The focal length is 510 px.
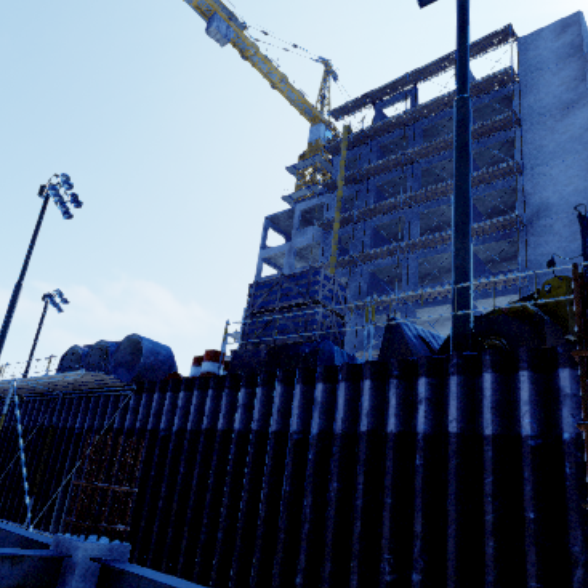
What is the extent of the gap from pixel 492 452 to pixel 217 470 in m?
5.50

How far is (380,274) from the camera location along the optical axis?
140 ft

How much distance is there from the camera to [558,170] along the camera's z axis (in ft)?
113

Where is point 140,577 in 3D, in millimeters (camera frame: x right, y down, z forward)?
(-1398, 2573, 4425)

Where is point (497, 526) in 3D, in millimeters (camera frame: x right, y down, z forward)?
(2673, 3093, 6822)

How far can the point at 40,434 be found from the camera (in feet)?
51.2

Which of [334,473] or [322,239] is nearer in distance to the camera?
[334,473]

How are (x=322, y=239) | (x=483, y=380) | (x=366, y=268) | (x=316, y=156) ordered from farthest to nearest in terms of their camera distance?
(x=316, y=156), (x=322, y=239), (x=366, y=268), (x=483, y=380)

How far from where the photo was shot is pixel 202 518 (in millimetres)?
10163

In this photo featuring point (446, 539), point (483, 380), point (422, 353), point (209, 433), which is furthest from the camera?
point (422, 353)

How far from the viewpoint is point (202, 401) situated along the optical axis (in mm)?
11464

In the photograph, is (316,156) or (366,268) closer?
(366,268)

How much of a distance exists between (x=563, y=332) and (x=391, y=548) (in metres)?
6.06

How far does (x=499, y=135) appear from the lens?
38305 millimetres

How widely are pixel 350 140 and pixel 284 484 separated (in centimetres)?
4112

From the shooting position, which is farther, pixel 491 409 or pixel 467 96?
pixel 467 96

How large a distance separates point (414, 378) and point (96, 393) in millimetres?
9409

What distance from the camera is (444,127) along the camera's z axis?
43669mm

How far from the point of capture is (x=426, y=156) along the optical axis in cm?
4118

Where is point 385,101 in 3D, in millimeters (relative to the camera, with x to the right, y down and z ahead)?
(7924, -16904, 47115)

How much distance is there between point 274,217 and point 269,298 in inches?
1558

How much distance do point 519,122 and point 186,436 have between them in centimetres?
3481

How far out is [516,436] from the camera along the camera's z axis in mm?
7161
